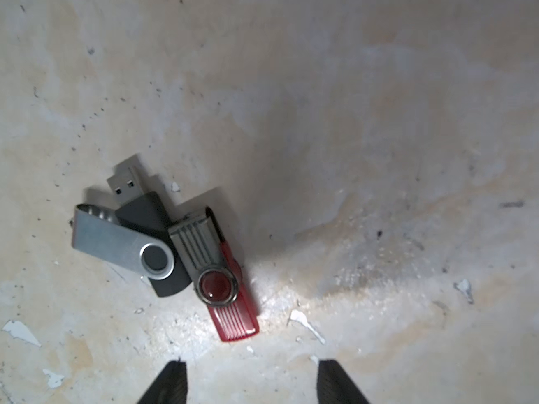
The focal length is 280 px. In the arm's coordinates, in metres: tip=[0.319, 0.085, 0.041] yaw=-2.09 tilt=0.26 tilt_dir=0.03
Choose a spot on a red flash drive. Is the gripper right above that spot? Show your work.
Red flash drive: pixel (234, 316)
Where the gripper would land: (247, 330)
Gap right in the image ≈ -0.006 m
Gap up in the image ≈ 0.006 m
Image right, in the arm's axes = (cos(yaw), sin(yaw)) = (cos(-2.09), sin(-2.09)) = (-0.496, -0.868)
Image up, in the arm's axes = (-sin(yaw), cos(yaw)) = (0.868, -0.496)
Move = gap right × image right + gap up × image up = -0.006 × (-0.496, -0.868) + 0.006 × (0.868, -0.496) = (0.008, 0.002) m
Goal = tip + move = (0.319, 0.085) + (0.008, 0.002) = (0.327, 0.087) m
Length of the move = √(0.008² + 0.002²) = 0.008 m
Lined up (within 0.02 m)? 0.008 < 0.02, so yes
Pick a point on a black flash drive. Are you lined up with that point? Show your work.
Black flash drive: pixel (144, 216)
Where the gripper would land: (247, 330)
Gap right in the image ≈ -0.043 m
Gap up in the image ≈ 0.046 m
Image right, in the arm's axes = (cos(yaw), sin(yaw)) = (cos(-2.09), sin(-2.09)) = (-0.496, -0.868)
Image up, in the arm's axes = (-sin(yaw), cos(yaw)) = (0.868, -0.496)
Move = gap right × image right + gap up × image up = -0.043 × (-0.496, -0.868) + 0.046 × (0.868, -0.496) = (0.061, 0.015) m
Goal = tip + move = (0.319, 0.085) + (0.061, 0.015) = (0.380, 0.100) m
Length of the move = √(0.061² + 0.015²) = 0.063 m
Lined up (within 0.02 m)? 0.063 ≥ 0.02, so no
